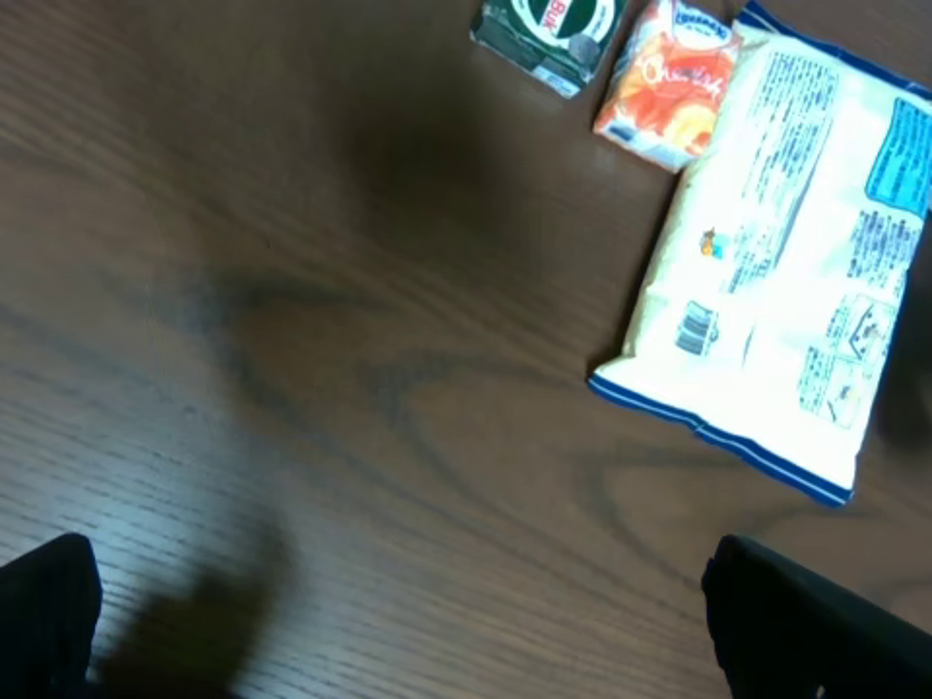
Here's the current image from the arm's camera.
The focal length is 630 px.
the packet at pixel (674, 66) offset left or right	right 0.135 metres
distance from camera to the packet at pixel (674, 66)	0.304 metres
